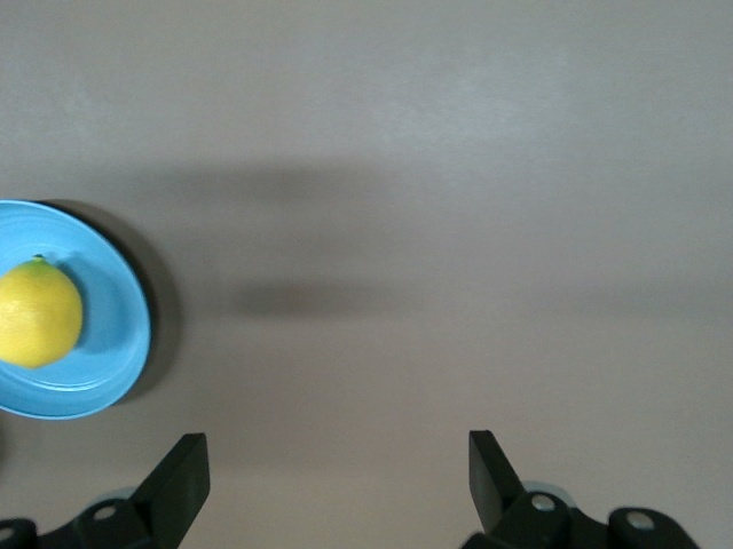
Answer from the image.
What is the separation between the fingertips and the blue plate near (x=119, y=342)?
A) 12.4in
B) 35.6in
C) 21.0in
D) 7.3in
A
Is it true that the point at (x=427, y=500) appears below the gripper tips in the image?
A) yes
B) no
A
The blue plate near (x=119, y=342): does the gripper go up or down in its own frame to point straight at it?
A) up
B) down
B
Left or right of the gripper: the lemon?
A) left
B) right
A
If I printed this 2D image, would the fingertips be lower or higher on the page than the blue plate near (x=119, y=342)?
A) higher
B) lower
B
